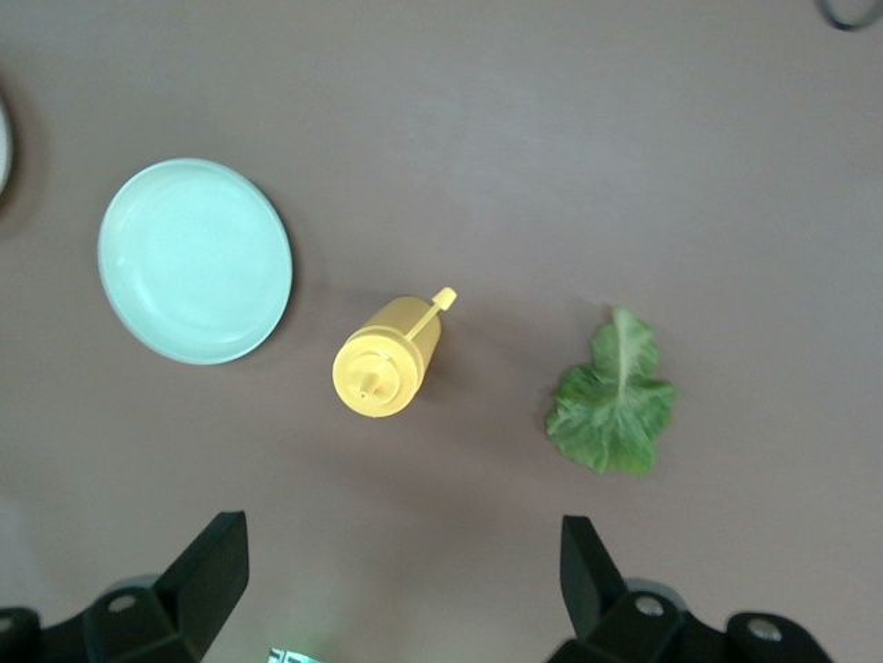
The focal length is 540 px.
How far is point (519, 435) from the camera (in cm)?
54.4
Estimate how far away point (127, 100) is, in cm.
51.7
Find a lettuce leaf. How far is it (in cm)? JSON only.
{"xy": [610, 401], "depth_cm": 50.3}
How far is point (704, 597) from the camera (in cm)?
55.9
